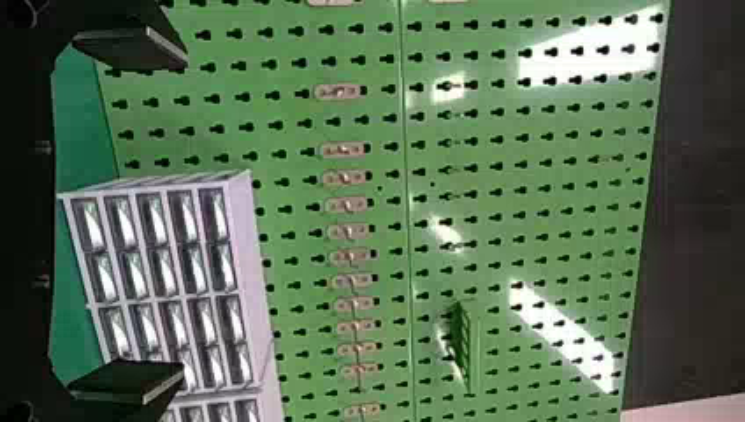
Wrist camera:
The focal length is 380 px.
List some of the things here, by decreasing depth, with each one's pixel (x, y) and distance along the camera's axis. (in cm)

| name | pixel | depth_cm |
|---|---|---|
| green metal bracket | [464, 327] | 73.2 |
| green metal pegboard | [496, 152] | 70.5 |

